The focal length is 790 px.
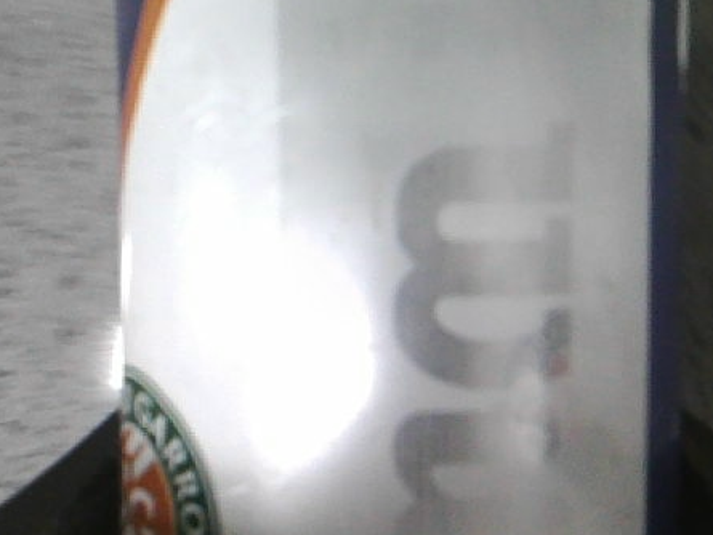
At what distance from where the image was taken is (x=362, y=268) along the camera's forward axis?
0.237 ft

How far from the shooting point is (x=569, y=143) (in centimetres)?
7.4

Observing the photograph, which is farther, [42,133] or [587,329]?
[42,133]

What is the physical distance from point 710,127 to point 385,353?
0.12 metres

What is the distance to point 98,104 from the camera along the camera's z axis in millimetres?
185

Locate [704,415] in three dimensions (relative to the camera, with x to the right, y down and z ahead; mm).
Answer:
(72, 30, 164)

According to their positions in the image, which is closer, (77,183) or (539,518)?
(539,518)

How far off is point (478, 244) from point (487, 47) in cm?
1.8

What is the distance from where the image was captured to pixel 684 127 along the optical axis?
16.0 centimetres

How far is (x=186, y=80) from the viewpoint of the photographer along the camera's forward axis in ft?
0.24

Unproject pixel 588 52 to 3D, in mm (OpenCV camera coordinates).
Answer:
(22, -21, 74)

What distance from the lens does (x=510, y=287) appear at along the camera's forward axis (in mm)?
73

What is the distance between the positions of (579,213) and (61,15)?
15.3 cm

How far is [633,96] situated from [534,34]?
0.01 m

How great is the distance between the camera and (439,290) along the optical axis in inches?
2.85

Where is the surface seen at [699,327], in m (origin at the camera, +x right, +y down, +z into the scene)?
(0.071, 0.012, 0.163)

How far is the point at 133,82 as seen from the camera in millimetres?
77

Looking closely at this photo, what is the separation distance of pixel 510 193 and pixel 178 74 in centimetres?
3.3

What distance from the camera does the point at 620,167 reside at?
76 mm

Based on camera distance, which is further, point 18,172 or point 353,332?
point 18,172

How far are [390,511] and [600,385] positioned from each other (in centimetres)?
2.3
